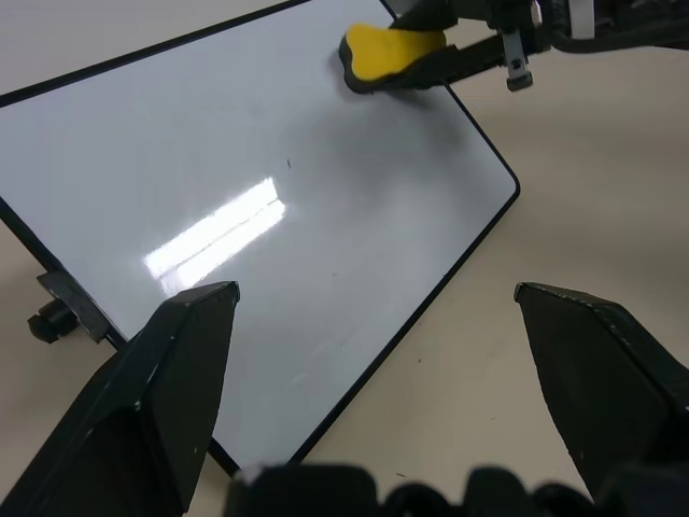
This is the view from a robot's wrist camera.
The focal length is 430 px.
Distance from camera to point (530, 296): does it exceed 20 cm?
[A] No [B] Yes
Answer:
A
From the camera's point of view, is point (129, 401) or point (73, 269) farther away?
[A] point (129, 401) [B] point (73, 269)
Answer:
B
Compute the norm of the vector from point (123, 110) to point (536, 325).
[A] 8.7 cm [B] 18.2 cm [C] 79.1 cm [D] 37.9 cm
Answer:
B
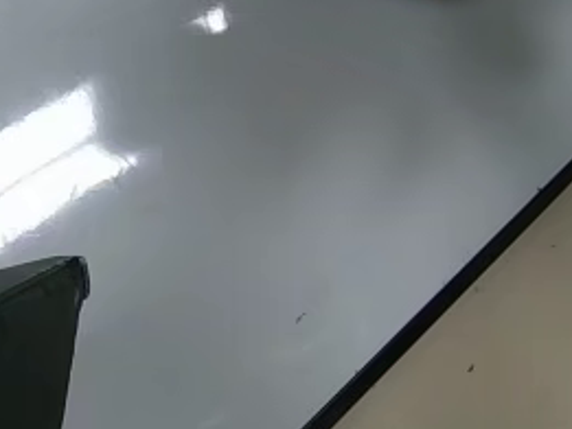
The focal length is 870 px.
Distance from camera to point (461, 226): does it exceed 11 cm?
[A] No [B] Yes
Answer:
B
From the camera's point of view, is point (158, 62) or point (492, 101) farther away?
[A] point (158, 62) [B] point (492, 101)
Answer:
B
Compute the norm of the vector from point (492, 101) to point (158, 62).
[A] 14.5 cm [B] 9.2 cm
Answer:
B
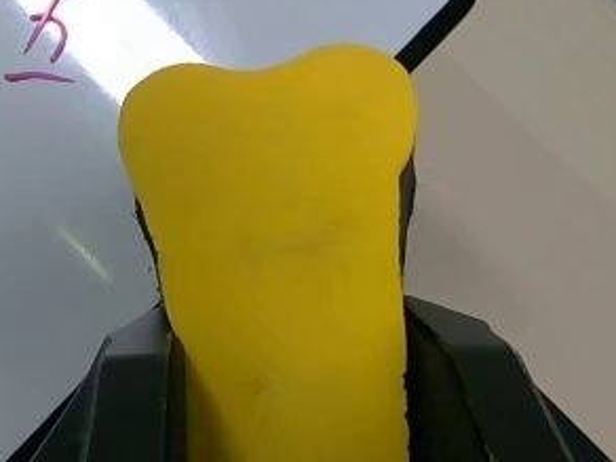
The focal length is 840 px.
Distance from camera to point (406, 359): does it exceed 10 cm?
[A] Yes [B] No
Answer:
B
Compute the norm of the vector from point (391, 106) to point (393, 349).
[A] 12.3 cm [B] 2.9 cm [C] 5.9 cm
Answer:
B
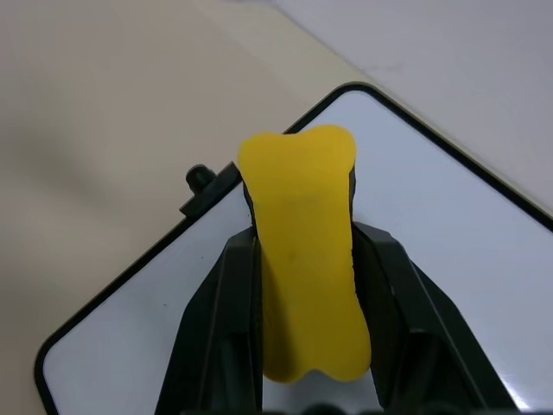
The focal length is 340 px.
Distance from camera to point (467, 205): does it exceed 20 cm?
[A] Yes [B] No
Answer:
B
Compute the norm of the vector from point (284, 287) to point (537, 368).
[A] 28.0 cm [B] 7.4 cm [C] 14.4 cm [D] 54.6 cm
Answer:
B
